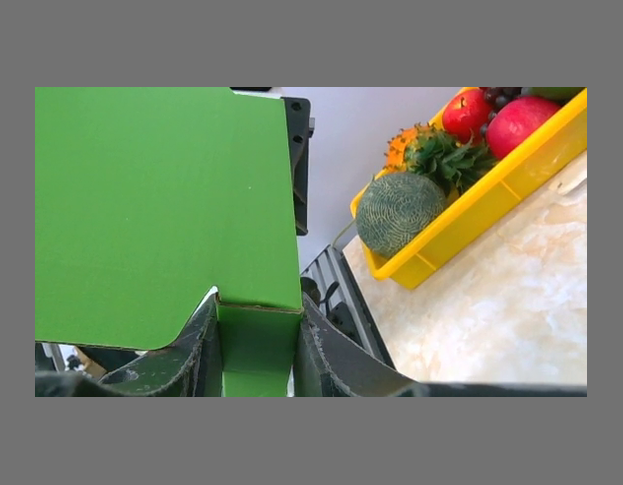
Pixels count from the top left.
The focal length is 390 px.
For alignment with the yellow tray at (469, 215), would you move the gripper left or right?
Looks like right.
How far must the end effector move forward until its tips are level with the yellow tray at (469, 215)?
The yellow tray at (469, 215) is 23.8 centimeters ahead.
